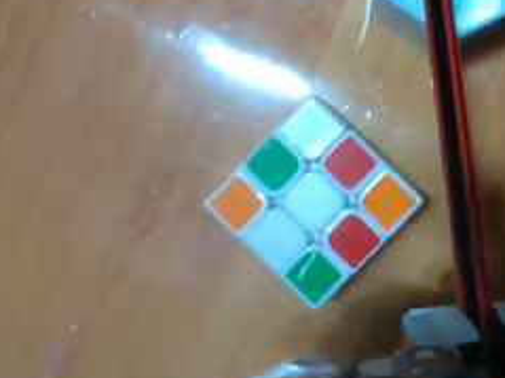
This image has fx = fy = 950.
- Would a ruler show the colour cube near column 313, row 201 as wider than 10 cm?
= No.
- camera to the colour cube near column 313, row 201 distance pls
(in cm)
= 33.2
